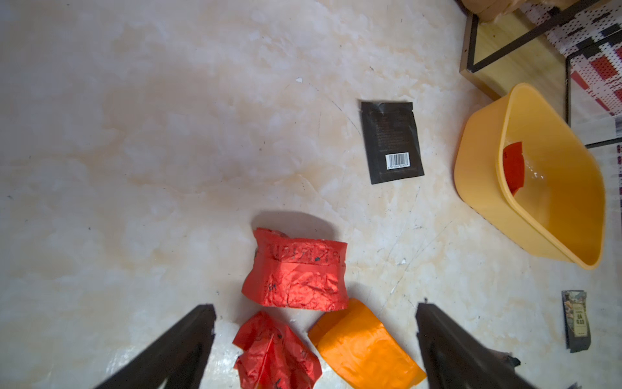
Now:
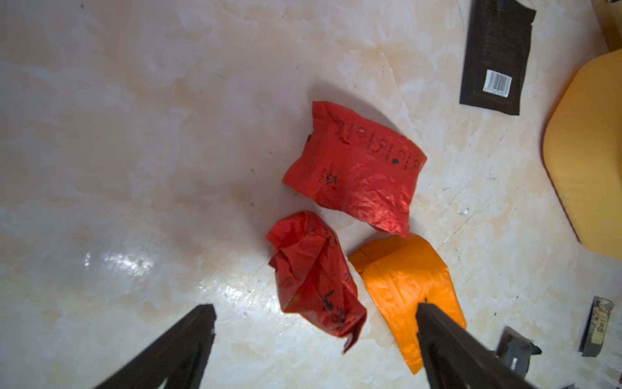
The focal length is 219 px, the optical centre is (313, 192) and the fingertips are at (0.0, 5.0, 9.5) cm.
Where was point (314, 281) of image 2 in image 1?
[267, 372]
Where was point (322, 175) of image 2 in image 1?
[265, 285]
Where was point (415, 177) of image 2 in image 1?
[338, 263]
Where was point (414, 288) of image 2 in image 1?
[360, 347]
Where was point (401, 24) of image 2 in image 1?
[309, 150]
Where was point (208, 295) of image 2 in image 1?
out of view
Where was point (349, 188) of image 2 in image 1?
[286, 289]
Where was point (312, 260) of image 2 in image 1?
[262, 358]
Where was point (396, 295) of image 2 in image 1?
[348, 357]
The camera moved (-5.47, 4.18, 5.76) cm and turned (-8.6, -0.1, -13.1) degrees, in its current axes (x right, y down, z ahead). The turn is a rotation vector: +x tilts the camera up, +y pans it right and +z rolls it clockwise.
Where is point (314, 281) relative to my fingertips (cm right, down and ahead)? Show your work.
Match in image 1: (267, 372)
Lens distortion: small
Without the rotation = (267, 372) rotated by (8.6, 0.1, 13.1) degrees = (240, 310)
Disparity in x = 240 - 314 = -74 px
Pixels from centre = 240 - 313 = -73 px
Depth = (focal length × move right - pixels from centre × move ahead) / disparity = (219 × (-5.47) - (-73) × 5.76) / (-74) = (-1197.93 - (-420.48)) / (-74) = -777.45 / (-74) = 10.5 cm
Right of the camera ≈ 0.0 cm
Down from the camera ≈ 4.0 cm
From the fingertips = (right, down, depth) - fingertips = (0.0, 4.0, 10.5) - (0.0, 5.0, 9.5) = (0.0, -1.0, 1.0) cm
Would closing now pinch that exact spot? maybe
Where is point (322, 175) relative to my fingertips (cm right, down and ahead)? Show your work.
Match in image 1: (265, 285)
Lens distortion: small
Without the rotation = (265, 285) rotated by (8.6, 0.1, 13.1) degrees = (252, 236)
Disparity in x = 252 - 322 = -70 px
Pixels from centre = 252 - 313 = -61 px
Depth = (focal length × move right - pixels from centre × move ahead) / disparity = (219 × (-5.47) - (-61) × 5.76) / (-70) = (-1197.93 - (-351.36)) / (-70) = -846.57 / (-70) = 12.1 cm
Right of the camera = (x - centre x) × depth / focal length = (322 - 313) × 12.1 / 219 = 0.5 cm
Down from the camera = (y - centre y) × depth / focal length = (175 - 192) × 12.1 / 219 = -0.9 cm
From the fingertips = (right, down, depth) - fingertips = (0.5, -0.9, 12.1) - (0.0, 5.0, 9.5) = (0.5, -5.9, 2.6) cm
Would closing now pinch that exact spot? no
